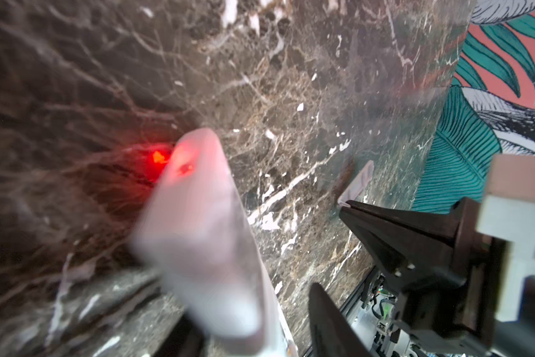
> Determine the axial distance between the fingertips and the cover at (358,183). Answer in cm.
14.3 cm more.
> The cover at (358,183), left of the hand or right of it?
Right, judging by the image.
